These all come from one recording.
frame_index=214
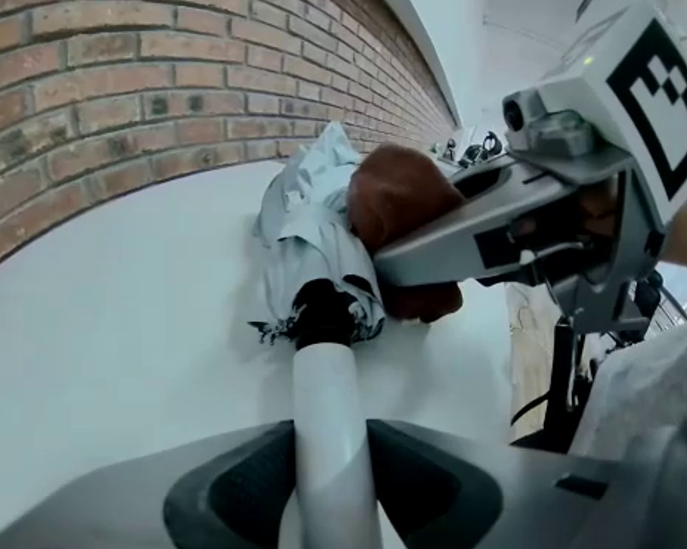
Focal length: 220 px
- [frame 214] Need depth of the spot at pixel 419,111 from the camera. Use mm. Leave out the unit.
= 1610
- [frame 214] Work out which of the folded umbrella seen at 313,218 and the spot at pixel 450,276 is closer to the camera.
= spot at pixel 450,276
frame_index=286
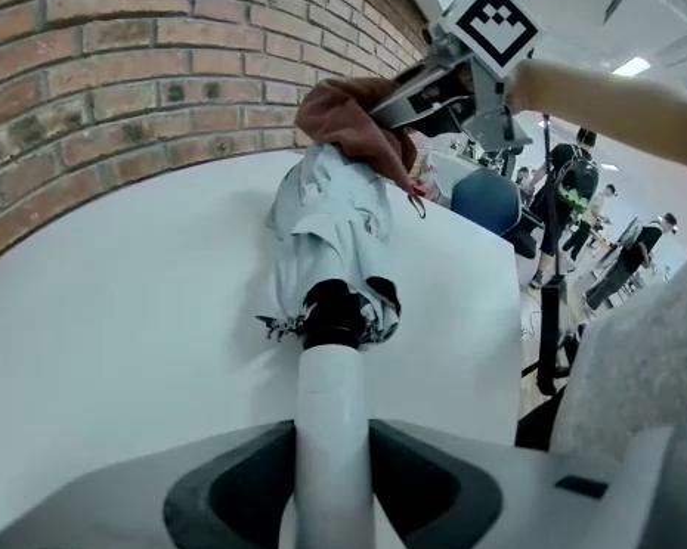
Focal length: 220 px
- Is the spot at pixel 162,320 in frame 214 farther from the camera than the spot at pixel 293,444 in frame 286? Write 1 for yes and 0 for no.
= 1
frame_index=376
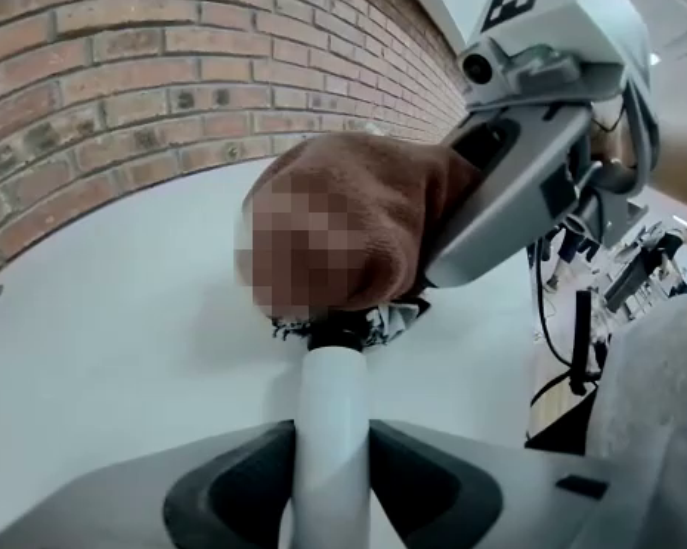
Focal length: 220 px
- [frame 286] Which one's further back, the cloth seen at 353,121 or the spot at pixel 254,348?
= cloth seen at 353,121
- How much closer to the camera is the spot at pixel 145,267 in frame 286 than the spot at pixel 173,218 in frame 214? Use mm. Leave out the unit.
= 95
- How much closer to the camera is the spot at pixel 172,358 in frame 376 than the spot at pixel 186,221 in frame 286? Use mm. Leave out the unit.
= 119
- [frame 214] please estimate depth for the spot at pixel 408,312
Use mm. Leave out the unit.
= 142
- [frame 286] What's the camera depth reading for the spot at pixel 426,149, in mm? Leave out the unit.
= 1709
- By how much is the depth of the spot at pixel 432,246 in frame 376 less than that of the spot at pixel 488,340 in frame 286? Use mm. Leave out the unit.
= 89
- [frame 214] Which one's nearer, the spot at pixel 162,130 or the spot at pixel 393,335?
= spot at pixel 393,335
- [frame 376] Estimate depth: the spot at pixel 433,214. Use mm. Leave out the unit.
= 91
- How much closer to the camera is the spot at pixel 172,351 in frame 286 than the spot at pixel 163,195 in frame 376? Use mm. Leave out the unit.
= 201
